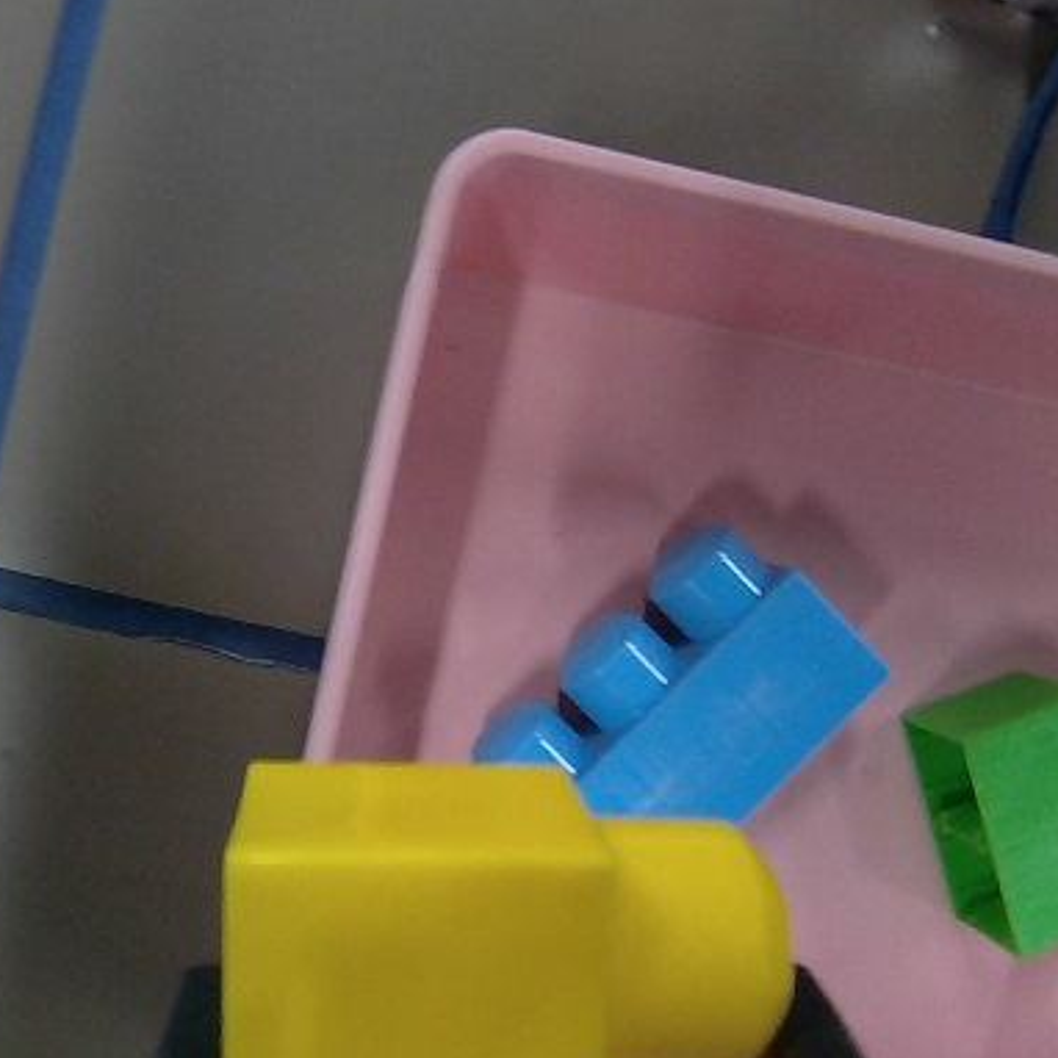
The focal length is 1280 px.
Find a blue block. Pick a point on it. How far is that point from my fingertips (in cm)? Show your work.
Where the fingertips would meet: at (508, 1020), depth ≈ 16.0 cm
Blue block: at (707, 718), depth ≈ 31.5 cm
Ahead = object depth - fingertip depth = 31.5 - 16.0 = 15.5 cm
Right of the fingertips ≈ 6.1 cm
Down from the fingertips ≈ -1.8 cm
Total distance = √(ahead² + right² + down²) = √(15.5² + 6.1² + (-1.8)²) = 16.8 cm
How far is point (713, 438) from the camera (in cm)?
34.3
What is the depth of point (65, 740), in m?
0.332
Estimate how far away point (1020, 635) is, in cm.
36.1
